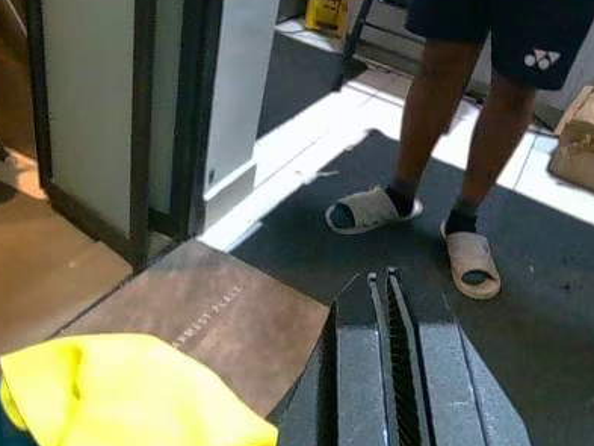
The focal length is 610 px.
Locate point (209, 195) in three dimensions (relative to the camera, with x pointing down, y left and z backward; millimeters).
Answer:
(-56, 182, -1285)

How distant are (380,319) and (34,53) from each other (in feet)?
3.843

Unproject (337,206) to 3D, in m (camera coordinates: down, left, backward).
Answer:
(-0.038, -0.096, -1.424)

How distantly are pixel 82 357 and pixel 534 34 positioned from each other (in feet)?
3.247

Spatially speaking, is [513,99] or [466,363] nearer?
[466,363]

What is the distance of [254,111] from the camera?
131.4 cm

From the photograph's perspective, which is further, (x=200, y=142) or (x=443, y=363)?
(x=200, y=142)

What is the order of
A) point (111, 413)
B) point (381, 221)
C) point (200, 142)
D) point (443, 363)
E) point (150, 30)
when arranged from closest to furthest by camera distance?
point (443, 363) → point (111, 413) → point (150, 30) → point (200, 142) → point (381, 221)

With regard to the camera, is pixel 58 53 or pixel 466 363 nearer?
pixel 466 363

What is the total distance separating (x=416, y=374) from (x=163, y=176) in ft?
3.767

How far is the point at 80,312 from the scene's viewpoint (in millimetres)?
1097

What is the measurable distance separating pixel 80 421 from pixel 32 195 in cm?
110.7

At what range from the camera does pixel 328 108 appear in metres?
1.881

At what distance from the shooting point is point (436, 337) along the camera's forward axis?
0.085 meters

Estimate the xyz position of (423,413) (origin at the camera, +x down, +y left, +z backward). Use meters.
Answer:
(0.023, -0.016, -0.075)

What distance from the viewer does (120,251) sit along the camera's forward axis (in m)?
1.221

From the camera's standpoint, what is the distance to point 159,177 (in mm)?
1191

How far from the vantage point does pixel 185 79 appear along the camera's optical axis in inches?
42.28

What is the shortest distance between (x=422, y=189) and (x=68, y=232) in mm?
873

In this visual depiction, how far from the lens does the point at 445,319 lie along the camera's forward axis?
0.295 feet

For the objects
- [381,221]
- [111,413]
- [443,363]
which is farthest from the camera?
[381,221]

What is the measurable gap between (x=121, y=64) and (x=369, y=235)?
2.205ft

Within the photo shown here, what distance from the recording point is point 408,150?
1.364 m
